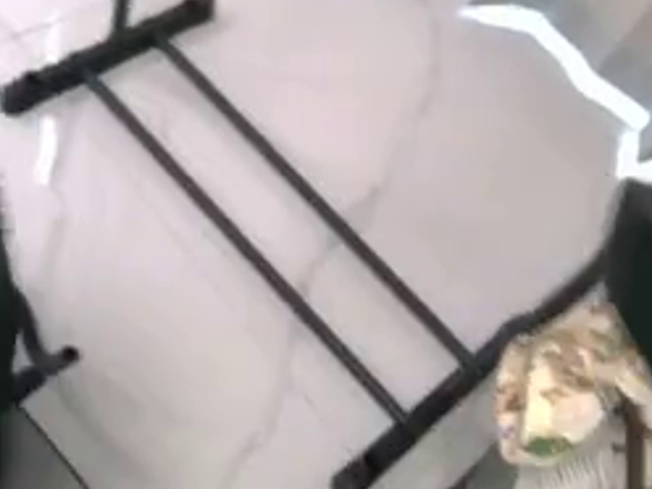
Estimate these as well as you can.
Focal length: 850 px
Comparing the spot at pixel (x=148, y=61) with the spot at pixel (x=266, y=369), the object at greater depth is the spot at pixel (x=148, y=61).
The depth of the spot at pixel (x=566, y=122) is 1.54 m.
Along the camera's viewing axis, the spot at pixel (x=261, y=6) is 1.45 m out.
